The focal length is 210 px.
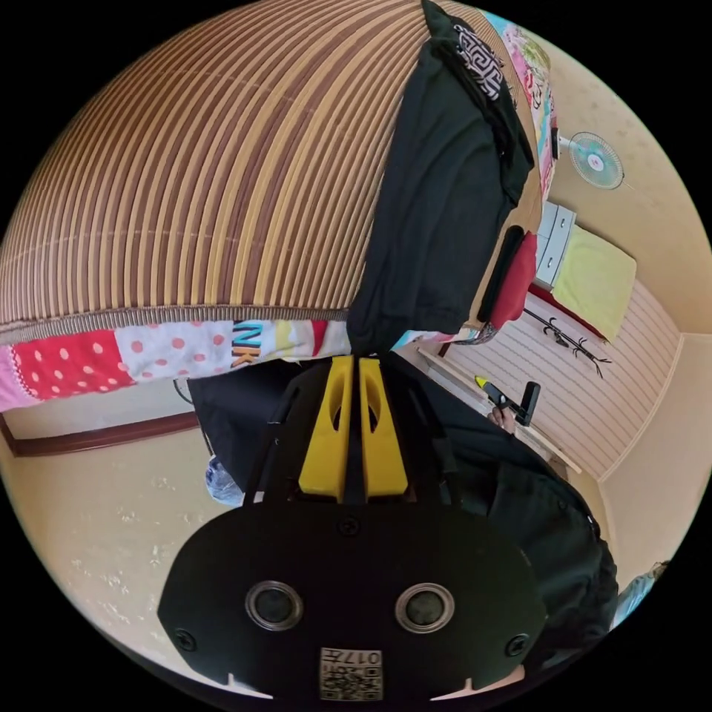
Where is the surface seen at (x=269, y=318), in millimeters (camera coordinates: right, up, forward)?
(-68, 34, 148)

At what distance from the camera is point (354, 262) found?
178mm

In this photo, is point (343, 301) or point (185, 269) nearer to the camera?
point (185, 269)

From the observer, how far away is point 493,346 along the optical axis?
221.1 centimetres

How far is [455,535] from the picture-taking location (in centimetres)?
4.2

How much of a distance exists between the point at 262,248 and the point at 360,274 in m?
0.10

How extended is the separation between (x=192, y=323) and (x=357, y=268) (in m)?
0.15

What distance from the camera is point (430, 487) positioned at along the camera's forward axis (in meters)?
0.06

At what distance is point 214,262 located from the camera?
10.0cm

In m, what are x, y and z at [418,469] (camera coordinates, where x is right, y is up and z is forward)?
(0.021, -0.037, 0.066)

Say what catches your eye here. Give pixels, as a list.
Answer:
- fan (595,159)
- patchwork quilt (147,351)
- black long sleeve shirt (437,208)

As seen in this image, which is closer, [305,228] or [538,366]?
[305,228]

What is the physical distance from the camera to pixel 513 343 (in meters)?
2.03

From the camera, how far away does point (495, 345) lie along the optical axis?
7.188 ft

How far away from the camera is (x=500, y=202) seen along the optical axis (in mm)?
297

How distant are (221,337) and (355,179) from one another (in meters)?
0.16

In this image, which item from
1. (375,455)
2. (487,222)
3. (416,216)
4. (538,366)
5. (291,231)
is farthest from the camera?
(538,366)

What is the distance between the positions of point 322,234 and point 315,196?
0.03m
